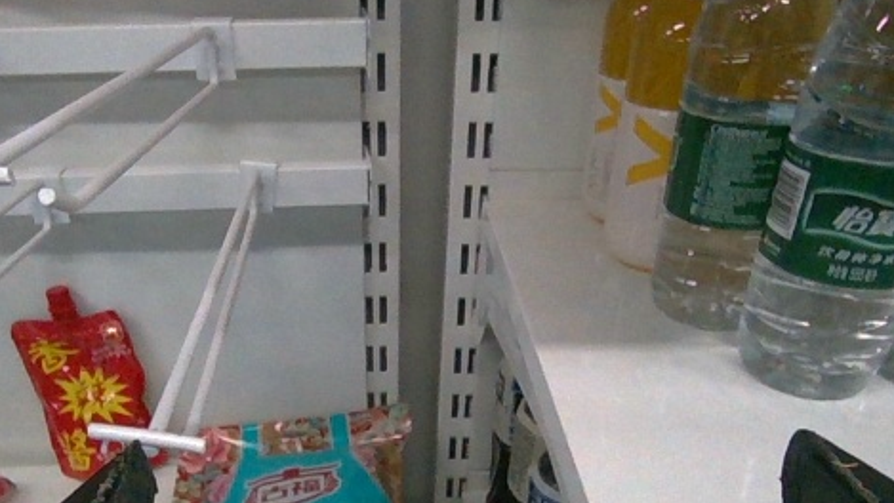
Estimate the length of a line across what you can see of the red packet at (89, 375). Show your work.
True size ≈ 8.5 cm
Edge pixels: (39, 394), (135, 358)
Apparent size = √((135 - 39)² + (394 - 358)²) = 103 px
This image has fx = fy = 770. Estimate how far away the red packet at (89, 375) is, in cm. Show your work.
Distance from the camera = focal length × true size / apparent size = 770 × 8.5 / 103 = 63.5 cm
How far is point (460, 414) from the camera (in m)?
0.690
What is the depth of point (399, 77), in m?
0.540
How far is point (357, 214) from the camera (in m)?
0.584
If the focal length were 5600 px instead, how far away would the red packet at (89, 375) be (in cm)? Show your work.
Distance from the camera = focal length × true size / apparent size = 5600 × 8.5 / 103 = 462.1 cm
